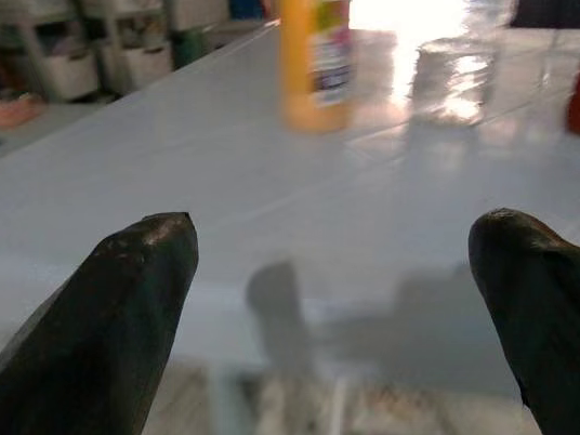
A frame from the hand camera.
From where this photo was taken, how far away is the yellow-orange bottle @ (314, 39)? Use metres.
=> 0.274 m
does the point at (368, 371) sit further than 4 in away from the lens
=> yes
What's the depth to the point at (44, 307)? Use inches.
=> 2.8 in
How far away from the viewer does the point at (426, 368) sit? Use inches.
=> 6.0 in
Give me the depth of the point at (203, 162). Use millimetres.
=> 277 mm
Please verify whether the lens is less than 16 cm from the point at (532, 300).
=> yes
